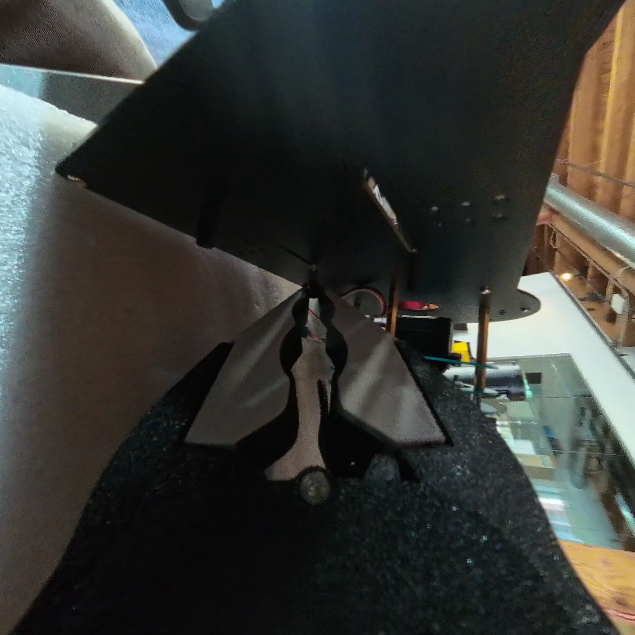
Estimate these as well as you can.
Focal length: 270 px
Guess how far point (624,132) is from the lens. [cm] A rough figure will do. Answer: Point (624,132) sits about 368cm away.
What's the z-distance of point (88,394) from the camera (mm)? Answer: Point (88,394) sits about 84mm away.
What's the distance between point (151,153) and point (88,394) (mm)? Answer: About 74mm, straight-line.
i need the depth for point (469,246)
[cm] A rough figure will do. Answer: Somewhere near 10cm.
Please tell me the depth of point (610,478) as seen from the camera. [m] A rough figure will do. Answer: Roughly 3.59m.
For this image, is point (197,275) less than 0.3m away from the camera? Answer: Yes
